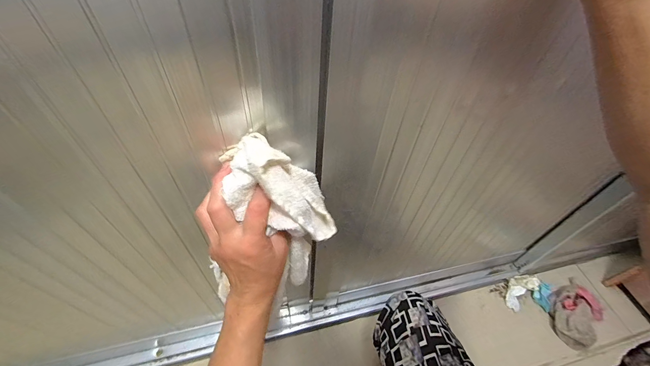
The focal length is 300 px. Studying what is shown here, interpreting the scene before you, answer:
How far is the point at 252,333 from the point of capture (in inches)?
11.80

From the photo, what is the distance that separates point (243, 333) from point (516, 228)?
38.04 inches

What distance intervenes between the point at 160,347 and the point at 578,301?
3.568ft

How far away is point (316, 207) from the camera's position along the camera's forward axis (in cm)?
33.1

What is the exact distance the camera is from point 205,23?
210 mm

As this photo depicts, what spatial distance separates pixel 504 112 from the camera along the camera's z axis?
1.187ft

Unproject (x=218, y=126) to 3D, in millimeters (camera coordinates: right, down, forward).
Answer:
(-100, -53, 282)

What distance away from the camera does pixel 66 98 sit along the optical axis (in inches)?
8.97

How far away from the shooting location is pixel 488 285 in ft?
2.875

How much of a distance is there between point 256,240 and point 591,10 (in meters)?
0.321

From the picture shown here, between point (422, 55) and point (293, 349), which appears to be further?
point (293, 349)

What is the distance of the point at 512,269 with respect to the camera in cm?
89.8

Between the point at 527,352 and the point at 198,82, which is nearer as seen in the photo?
the point at 198,82

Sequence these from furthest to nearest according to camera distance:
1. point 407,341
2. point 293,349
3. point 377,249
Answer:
point 293,349 > point 377,249 > point 407,341

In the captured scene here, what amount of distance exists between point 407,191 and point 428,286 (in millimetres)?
525

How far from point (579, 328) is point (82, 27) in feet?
3.622

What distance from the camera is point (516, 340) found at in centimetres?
79.0

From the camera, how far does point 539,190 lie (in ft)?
2.854

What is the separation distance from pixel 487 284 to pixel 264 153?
0.887 m

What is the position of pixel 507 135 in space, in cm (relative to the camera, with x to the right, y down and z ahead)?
(24.8, -6.5, 40.0)

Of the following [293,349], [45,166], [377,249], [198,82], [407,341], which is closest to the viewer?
[198,82]

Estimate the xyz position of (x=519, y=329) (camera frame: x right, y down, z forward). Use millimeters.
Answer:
(529, 400, 802)
